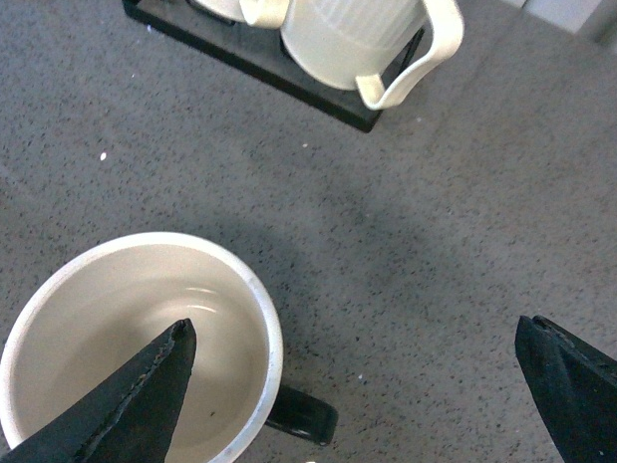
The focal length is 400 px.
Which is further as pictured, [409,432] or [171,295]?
[409,432]

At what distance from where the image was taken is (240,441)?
136mm

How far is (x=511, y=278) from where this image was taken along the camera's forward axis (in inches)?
11.25

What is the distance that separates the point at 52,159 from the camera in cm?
27.2

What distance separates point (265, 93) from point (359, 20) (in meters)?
0.121

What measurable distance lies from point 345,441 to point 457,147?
9.58 inches

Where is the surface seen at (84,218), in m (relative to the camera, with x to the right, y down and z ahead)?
(-0.145, -0.008, 0.257)

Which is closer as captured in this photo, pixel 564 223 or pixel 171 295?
pixel 171 295

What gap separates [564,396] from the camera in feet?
0.271

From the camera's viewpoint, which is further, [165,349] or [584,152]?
[584,152]

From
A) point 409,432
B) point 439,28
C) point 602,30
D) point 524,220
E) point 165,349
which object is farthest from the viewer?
point 602,30

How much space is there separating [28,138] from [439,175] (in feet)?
0.994

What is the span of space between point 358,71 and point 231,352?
0.639 feet

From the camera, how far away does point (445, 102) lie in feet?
1.166

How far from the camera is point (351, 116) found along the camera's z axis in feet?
1.054

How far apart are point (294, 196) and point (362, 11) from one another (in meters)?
0.125

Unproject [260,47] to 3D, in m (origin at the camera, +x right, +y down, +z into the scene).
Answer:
(-0.041, -0.160, 0.346)

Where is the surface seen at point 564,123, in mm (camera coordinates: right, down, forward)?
(239, -100, 367)

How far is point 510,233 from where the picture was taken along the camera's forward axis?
303 millimetres

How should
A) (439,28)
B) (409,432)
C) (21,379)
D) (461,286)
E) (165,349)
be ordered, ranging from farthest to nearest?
(461,286)
(409,432)
(439,28)
(21,379)
(165,349)

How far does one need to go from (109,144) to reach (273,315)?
20.2cm

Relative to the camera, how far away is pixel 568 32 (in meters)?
0.431

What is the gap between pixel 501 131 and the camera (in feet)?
1.147
